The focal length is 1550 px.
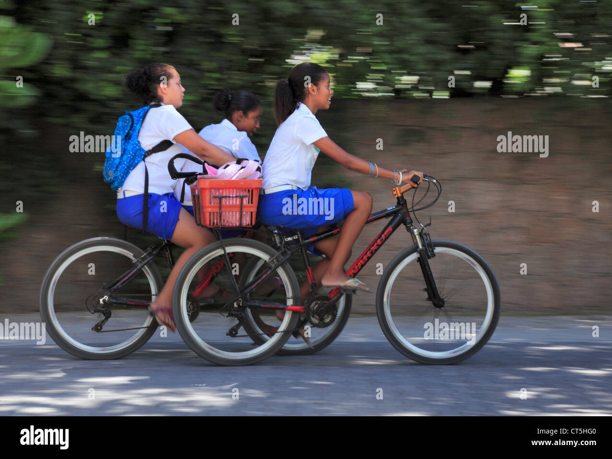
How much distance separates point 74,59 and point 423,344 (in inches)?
195

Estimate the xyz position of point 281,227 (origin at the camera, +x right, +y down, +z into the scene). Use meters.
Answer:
(-0.17, -0.01, 10.97)

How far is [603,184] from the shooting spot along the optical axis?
1541cm

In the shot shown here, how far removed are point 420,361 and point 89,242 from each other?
96.9 inches

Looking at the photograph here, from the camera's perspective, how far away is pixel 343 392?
937cm

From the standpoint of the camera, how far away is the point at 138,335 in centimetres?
1119

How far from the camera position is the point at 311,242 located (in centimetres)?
1094

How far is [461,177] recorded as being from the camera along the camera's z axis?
50.9ft

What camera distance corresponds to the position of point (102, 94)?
14.1 meters

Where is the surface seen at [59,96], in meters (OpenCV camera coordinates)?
(-2.33, -1.26, 14.65)

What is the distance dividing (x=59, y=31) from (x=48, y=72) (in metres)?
0.44

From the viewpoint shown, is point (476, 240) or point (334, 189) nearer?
point (334, 189)

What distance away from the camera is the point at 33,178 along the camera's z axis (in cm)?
1482

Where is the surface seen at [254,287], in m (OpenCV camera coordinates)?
(-0.37, 0.41, 10.89)

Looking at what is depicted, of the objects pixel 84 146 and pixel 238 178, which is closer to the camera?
pixel 238 178

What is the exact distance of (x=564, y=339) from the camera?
42.3 ft

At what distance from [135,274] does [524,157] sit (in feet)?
18.9

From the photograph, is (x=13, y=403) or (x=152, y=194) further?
(x=152, y=194)

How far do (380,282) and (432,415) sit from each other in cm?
237

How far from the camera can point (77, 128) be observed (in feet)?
48.1

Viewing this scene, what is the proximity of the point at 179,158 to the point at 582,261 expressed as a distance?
18.5 feet
